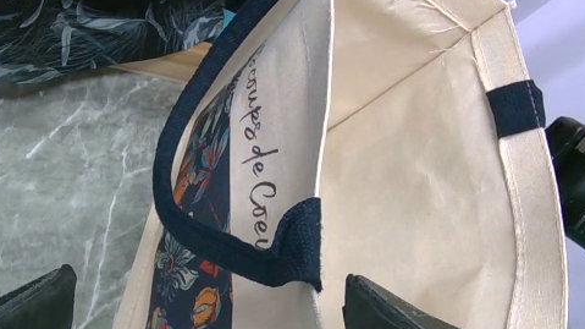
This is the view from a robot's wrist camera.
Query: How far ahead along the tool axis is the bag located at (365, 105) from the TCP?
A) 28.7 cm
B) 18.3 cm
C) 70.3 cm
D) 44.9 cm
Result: A)
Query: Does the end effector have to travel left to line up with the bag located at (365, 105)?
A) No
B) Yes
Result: A)
